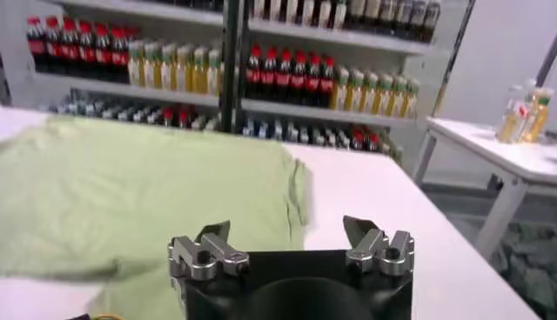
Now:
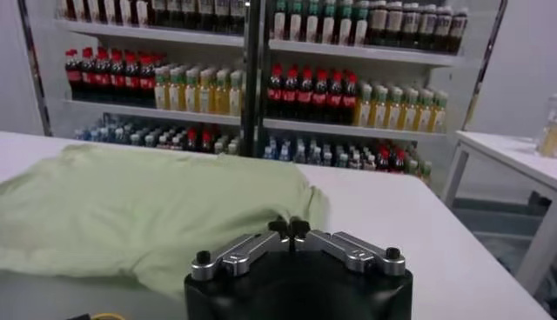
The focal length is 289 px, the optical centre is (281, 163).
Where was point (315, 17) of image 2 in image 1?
out of view
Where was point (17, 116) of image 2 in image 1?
out of view
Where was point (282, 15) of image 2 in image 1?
out of view
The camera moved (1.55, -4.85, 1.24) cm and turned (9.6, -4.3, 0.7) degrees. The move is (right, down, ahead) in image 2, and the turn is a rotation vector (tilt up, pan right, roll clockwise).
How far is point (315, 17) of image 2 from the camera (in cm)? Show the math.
In image 1: out of view, so can't triangulate
Depth ≈ 126.2 cm
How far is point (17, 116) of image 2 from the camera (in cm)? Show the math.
In image 1: out of view, so can't triangulate
Depth ≈ 208.3 cm
